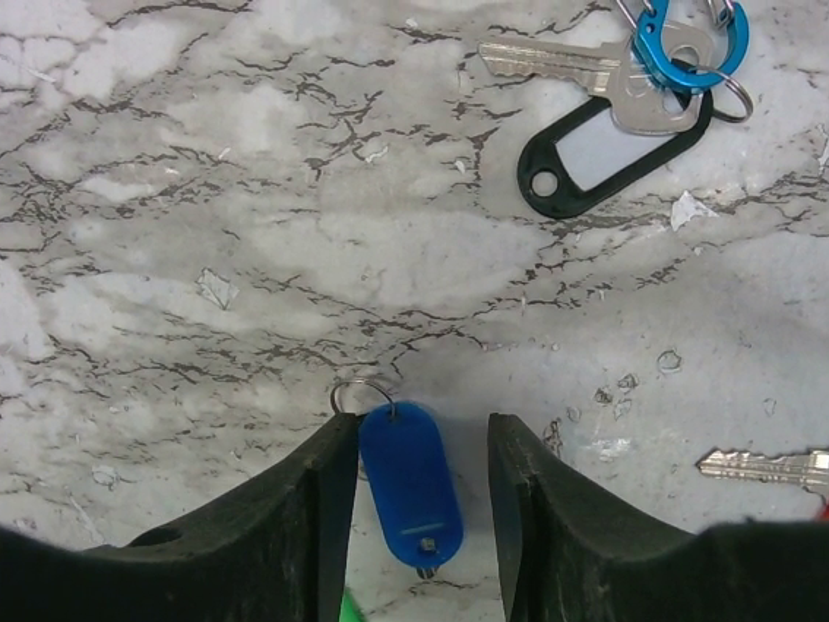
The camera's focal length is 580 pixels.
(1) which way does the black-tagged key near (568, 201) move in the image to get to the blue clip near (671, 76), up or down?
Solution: up
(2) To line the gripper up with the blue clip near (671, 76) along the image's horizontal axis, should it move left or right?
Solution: right
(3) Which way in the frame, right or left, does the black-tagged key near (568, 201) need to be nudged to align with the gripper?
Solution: left
